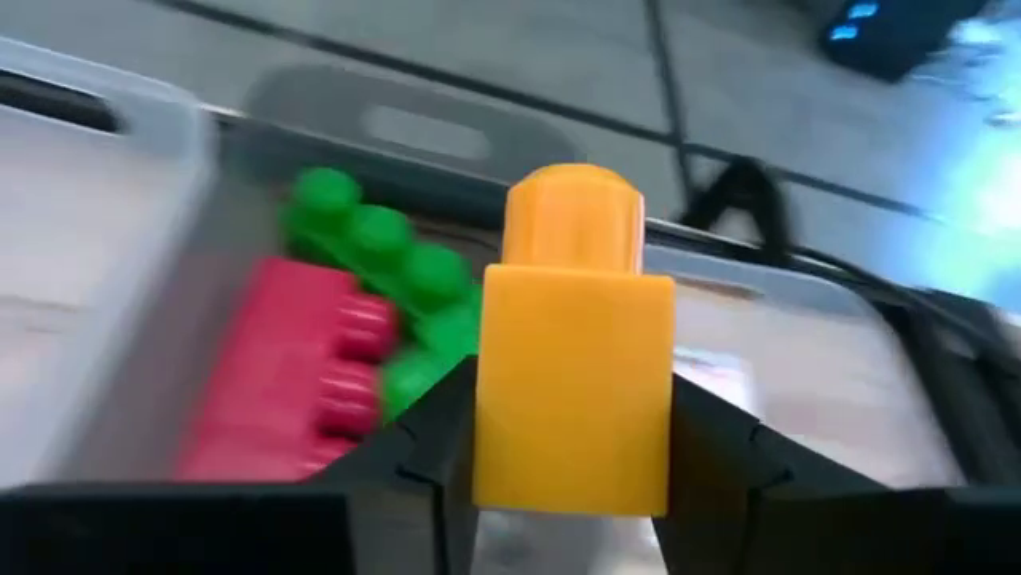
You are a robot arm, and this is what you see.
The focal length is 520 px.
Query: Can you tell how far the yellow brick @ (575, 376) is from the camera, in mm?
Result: About 85 millimetres.
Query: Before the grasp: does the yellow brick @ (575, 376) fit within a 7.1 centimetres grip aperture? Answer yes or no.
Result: yes
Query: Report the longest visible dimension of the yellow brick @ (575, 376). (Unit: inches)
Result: It's 2.4 inches long.
